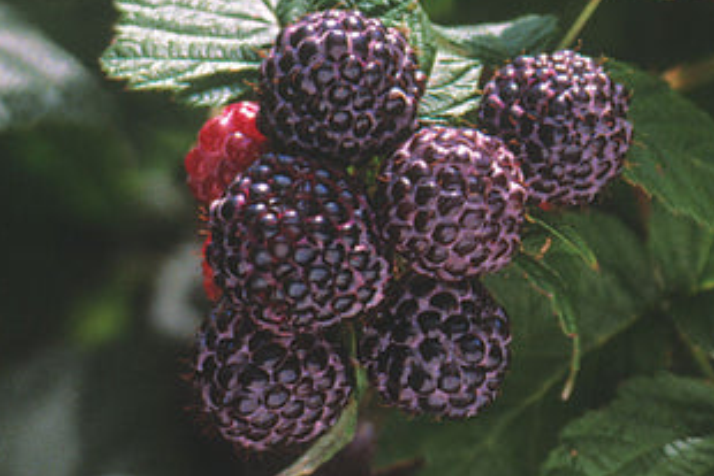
What's the camera depth reading for the green leaf at <252, 19>, in centimetres? -> 13.0 cm
I need to know if the berry stem at <593, 5> is closer than 29 cm to the camera. -> yes
Of pixel <342, 281> and pixel <157, 332>, which one is farther from the camera? -> pixel <157, 332>
Is pixel <100, 410> or the black raspberry cluster at <381, 226> the nearer one? -> the black raspberry cluster at <381, 226>
